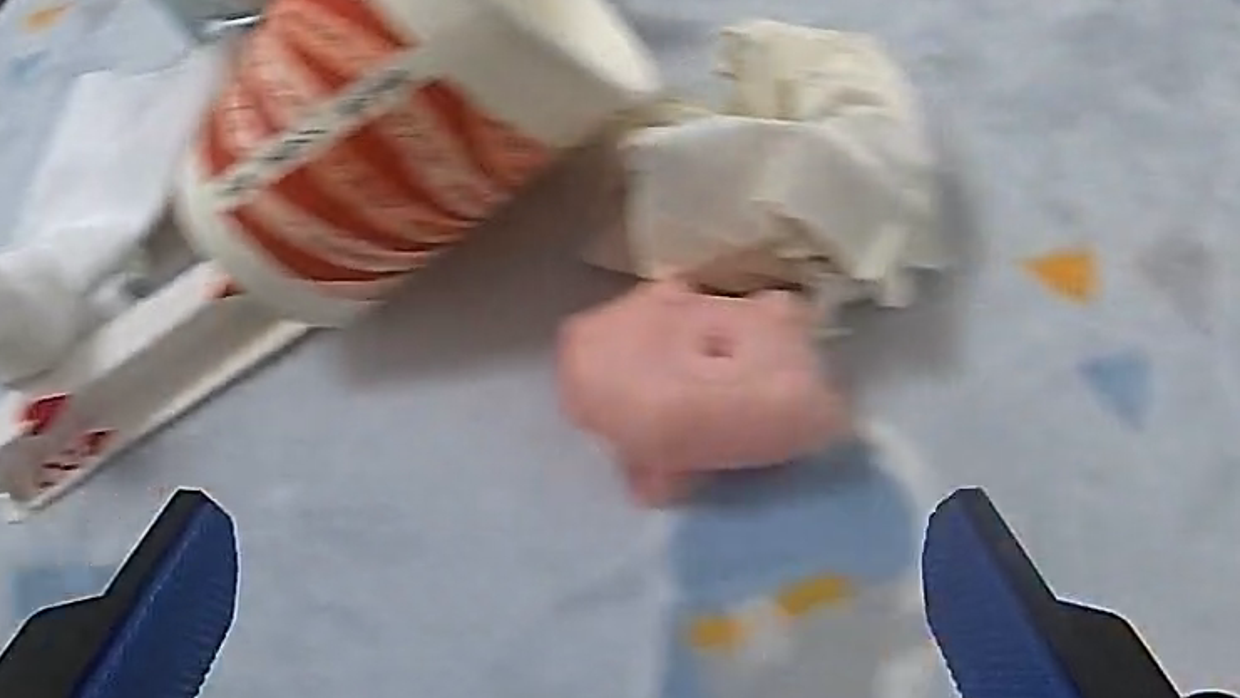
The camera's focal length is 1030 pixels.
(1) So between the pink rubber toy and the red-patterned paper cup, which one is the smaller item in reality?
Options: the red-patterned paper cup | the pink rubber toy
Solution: the pink rubber toy
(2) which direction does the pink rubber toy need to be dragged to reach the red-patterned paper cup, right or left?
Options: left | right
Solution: left
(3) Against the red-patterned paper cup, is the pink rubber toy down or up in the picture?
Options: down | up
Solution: down
